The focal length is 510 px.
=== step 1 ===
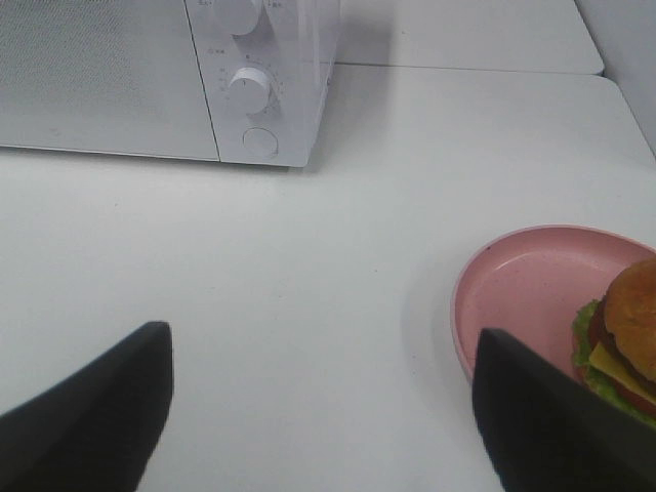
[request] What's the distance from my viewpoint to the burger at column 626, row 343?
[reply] 323 millimetres.
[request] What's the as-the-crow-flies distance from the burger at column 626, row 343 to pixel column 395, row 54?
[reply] 485 millimetres.
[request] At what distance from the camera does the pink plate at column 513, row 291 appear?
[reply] 421 millimetres.
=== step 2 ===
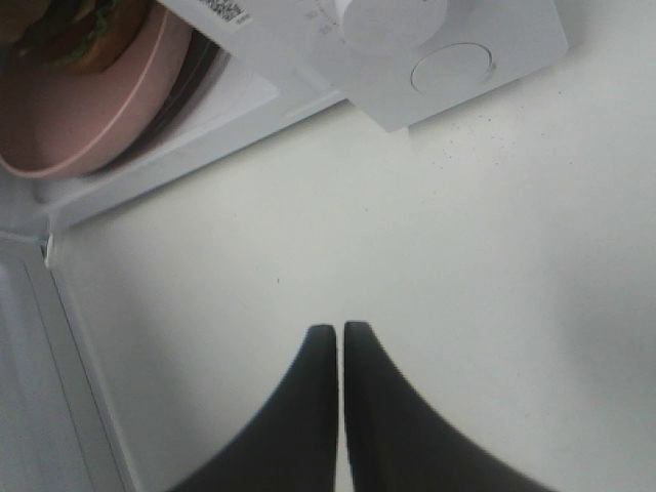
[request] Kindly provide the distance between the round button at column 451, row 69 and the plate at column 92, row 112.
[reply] 230 millimetres.
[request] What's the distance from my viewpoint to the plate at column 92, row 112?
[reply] 328 millimetres.
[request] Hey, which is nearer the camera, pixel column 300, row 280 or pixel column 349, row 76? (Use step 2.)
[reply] Pixel column 349, row 76.
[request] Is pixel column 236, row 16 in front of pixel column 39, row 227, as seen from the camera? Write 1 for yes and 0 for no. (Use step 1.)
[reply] 1
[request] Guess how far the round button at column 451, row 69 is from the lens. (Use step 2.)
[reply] 219 millimetres.
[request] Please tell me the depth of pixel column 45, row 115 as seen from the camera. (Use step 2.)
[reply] 353 millimetres.
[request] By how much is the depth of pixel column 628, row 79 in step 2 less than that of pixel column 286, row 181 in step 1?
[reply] 296 millimetres.
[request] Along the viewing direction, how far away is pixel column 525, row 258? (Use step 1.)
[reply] 445 millimetres.
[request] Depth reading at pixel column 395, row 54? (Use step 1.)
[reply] 689 millimetres.
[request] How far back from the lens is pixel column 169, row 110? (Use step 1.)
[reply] 484 millimetres.
